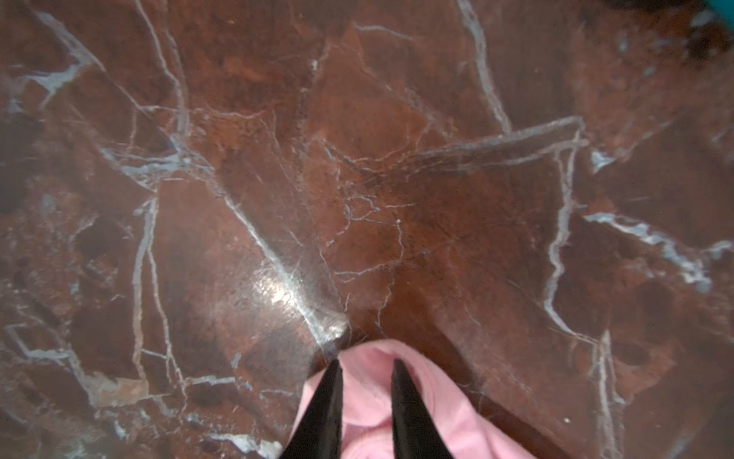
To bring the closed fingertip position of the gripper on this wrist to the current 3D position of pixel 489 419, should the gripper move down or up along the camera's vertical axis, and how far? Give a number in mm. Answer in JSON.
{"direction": "down", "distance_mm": 31}

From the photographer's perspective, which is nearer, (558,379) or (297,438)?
(297,438)

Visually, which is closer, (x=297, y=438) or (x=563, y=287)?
(x=297, y=438)

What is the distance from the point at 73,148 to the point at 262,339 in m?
0.11

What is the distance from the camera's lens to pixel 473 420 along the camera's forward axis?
108 mm

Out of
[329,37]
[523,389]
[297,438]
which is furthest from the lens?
[523,389]

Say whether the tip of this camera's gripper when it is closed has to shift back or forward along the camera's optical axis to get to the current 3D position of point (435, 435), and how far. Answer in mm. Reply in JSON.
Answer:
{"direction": "back", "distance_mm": 32}

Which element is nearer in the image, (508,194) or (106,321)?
(508,194)

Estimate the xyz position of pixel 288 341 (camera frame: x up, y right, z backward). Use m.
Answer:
(-0.048, -0.035, -0.117)

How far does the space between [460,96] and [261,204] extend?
86 mm

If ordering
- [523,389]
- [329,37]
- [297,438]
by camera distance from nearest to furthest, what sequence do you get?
[297,438] < [329,37] < [523,389]

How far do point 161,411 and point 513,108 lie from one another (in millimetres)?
206

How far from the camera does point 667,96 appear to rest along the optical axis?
88mm

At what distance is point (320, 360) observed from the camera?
118mm

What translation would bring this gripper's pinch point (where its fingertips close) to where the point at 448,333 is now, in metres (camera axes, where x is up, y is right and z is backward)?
(0.009, 0.036, -0.017)

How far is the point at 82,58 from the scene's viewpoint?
100 millimetres

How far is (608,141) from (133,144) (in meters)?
0.18

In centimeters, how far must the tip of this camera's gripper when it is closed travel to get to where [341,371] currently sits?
1.7

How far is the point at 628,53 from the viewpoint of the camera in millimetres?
86

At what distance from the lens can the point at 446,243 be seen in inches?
4.07

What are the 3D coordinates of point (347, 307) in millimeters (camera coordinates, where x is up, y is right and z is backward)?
(-32, -8, -112)

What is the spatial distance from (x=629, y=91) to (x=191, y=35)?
0.518ft

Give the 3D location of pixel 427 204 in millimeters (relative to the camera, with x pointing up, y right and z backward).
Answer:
(9, 24, -101)

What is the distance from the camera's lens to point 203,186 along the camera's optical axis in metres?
0.11

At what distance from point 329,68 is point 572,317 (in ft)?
0.43

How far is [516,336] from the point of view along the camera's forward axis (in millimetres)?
109

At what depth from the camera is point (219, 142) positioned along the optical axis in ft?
0.34
